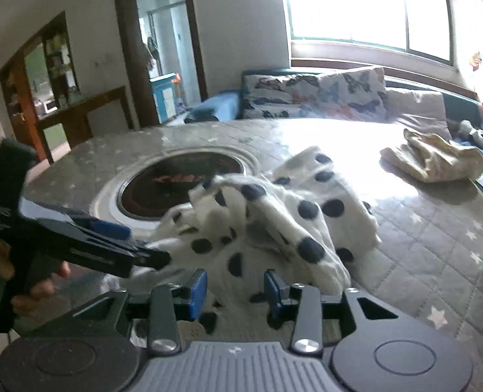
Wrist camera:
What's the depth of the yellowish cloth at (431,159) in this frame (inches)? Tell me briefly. The camera is separated from the yellowish cloth at (431,159) by 13.1 in.
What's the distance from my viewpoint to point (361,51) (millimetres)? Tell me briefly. Point (361,51) has a depth from the camera of 2071 mm.
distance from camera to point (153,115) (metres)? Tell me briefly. The distance between the lens and point (153,115) is 2.536 m.
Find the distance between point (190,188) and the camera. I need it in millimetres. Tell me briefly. Relative to the camera, point (190,188) sits at a depth of 399 mm.
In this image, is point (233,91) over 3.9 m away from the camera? no
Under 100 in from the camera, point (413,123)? yes
